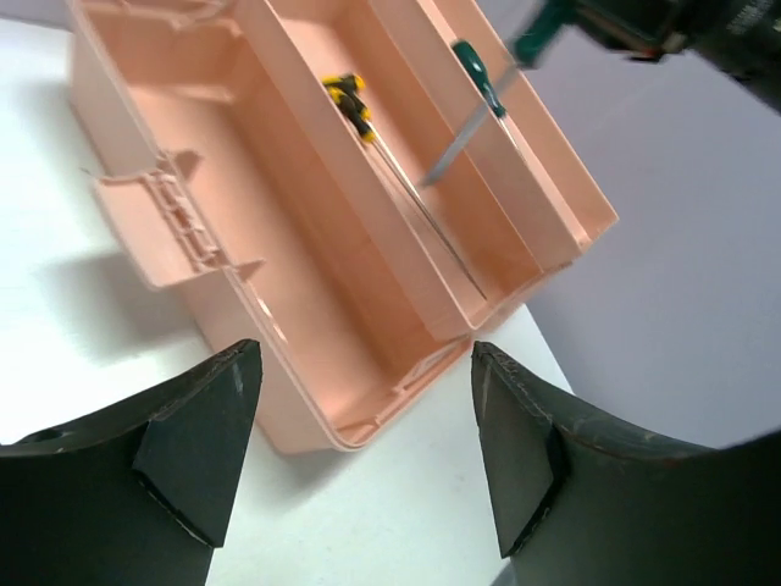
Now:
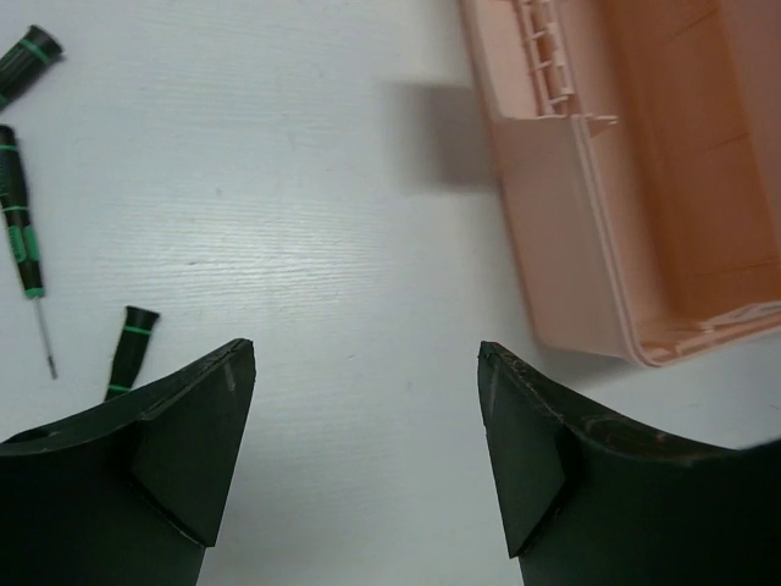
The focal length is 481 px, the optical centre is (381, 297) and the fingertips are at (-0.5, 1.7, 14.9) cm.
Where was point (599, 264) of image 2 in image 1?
[288, 380]
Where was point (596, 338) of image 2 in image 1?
[313, 437]
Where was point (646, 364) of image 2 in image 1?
[351, 448]
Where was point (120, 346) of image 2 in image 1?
out of view
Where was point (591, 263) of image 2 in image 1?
[282, 380]
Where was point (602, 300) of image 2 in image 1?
[302, 408]
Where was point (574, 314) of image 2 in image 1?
[290, 423]
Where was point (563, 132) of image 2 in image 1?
[222, 280]
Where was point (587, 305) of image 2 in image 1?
[295, 414]
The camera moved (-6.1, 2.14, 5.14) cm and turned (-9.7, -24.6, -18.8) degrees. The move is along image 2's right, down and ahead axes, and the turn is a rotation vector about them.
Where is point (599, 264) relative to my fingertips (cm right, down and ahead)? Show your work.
In image 1: (288, 380)
Lens distortion: small
Corrected for the turn = (288, 380) rotated by (9.7, 24.6, 18.8) degrees = (486, 298)
Disparity in x = 486 - 599 = -113 px
Pixels from centre = 486 - 381 = 105 px
Depth = (focal length * move right - pixels from centre * move ahead) / disparity = (481 * (-6.1) - 105 * 5.14) / (-113) = (-2934.1 - 539.7) / (-113) = -3473.8 / (-113) = 30.7 cm
Right of the camera: about 14.1 cm
Down from the camera: about -2.1 cm
Offset = (right, down, depth) - fingertips = (14.1, -2.1, 30.7) - (-0.5, 1.7, 14.9) = (14.6, -3.8, 15.8) cm
Would the fingertips close on that exact spot? no
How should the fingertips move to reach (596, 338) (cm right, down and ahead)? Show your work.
In image 1: (313, 437)
Lens distortion: small
Corrected for the turn = (313, 437) rotated by (9.7, 24.6, 18.8) degrees = (491, 359)
Disparity in x = 491 - 596 = -105 px
Pixels from centre = 491 - 381 = 110 px
Depth = (focal length * move right - pixels from centre * move ahead) / disparity = (481 * (-6.1) - 110 * 5.14) / (-105) = (-2934.1 - 565.4) / (-105) = -3499.5 / (-105) = 33.3 cm
Right of the camera = (x - centre x) * depth / focal length = (596 - 381) * 33.3 / 481 = 14.9 cm
Down from the camera = (y - centre y) * depth / focal length = (338 - 297) * 33.3 / 481 = 2.8 cm
Offset = (right, down, depth) - fingertips = (14.9, 2.8, 33.3) - (-0.5, 1.7, 14.9) = (15.4, 1.1, 18.4) cm
Would the fingertips close on that exact spot? no
